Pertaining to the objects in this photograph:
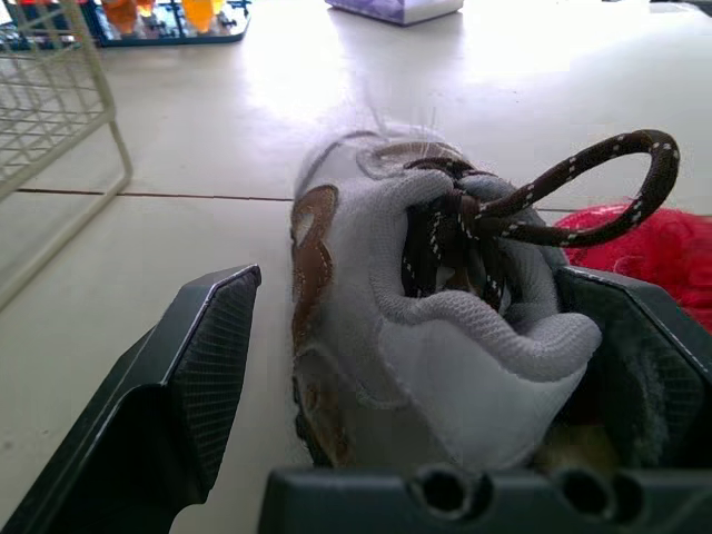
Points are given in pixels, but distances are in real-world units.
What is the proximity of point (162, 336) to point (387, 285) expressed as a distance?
0.038 m

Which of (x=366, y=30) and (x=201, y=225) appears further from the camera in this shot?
(x=366, y=30)

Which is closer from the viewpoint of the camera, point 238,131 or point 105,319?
point 105,319

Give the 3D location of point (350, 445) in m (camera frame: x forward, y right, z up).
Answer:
(0.082, -0.001, -0.034)

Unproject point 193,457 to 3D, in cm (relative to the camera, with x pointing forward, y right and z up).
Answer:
(6.6, -2.5, -2.9)

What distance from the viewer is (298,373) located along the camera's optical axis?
0.308 feet

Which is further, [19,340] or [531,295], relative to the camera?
[19,340]

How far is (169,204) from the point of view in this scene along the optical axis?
0.711ft

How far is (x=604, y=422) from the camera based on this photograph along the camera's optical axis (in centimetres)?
7.5

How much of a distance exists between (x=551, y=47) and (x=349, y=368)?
436mm

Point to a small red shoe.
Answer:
[655, 240]

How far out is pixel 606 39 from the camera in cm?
42.5

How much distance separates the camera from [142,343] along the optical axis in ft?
0.217

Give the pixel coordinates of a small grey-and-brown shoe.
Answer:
[423,333]

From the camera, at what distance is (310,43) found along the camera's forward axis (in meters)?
0.406

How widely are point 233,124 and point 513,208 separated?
0.245 meters

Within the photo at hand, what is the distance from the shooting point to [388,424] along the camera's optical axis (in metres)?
0.075

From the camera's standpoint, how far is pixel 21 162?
244 millimetres
